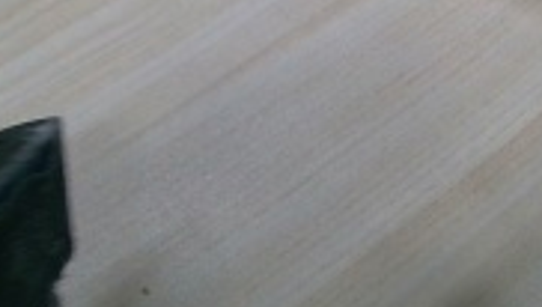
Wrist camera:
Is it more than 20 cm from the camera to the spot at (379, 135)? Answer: No
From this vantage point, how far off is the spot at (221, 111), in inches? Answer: That's 5.2 in.
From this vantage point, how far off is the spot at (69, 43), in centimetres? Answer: Estimated at 13.8 cm.
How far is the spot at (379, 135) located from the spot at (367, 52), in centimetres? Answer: That's roughly 2.0 cm.
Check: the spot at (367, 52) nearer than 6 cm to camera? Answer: No
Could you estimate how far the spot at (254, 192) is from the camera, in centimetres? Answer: 12.6 cm, roughly.
